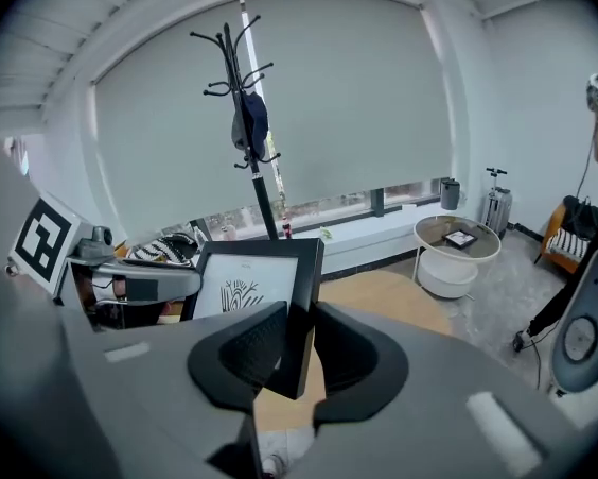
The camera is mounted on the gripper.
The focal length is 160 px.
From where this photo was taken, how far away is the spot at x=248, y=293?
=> That's 0.13 meters.
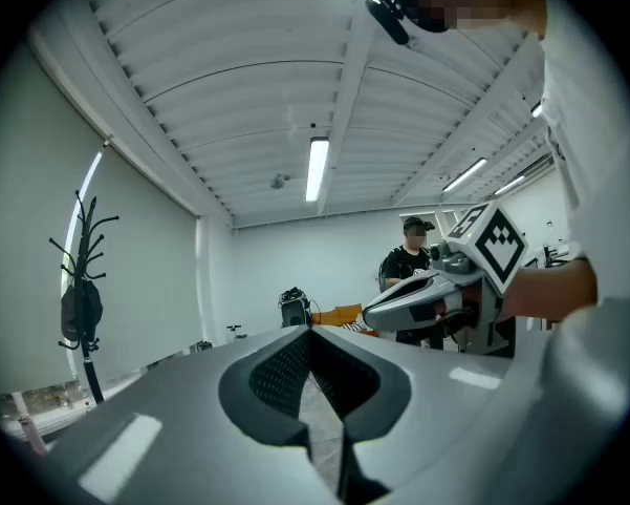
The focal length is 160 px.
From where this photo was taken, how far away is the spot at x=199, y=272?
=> That's 2.06 meters.
